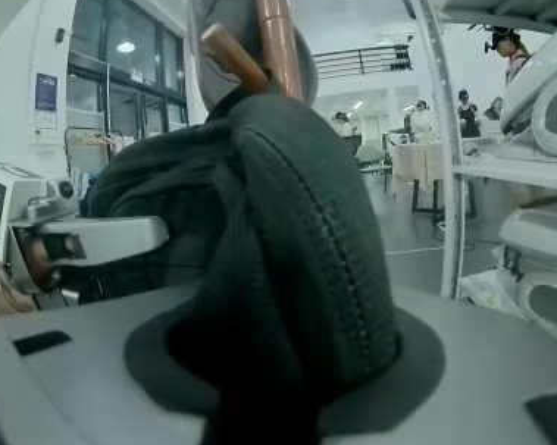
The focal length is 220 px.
Report the depth difference of the spot at pixel (87, 74) with respect to the spot at pixel (253, 71). Give it in m.
around 2.19 metres

Calculate the distance from the spot at pixel (253, 71) to the spot at pixel (125, 68). Give it in m.
around 4.85 metres

From this vantage point, how far off is the spot at pixel (125, 68) in m?
around 3.00 metres

Figure out whether the spot at pixel (150, 97) or the spot at pixel (462, 19) is nearer the camera.
the spot at pixel (462, 19)

Compute the depth of the spot at pixel (150, 105) in camera coordinates. Give it in m.
around 3.76 metres

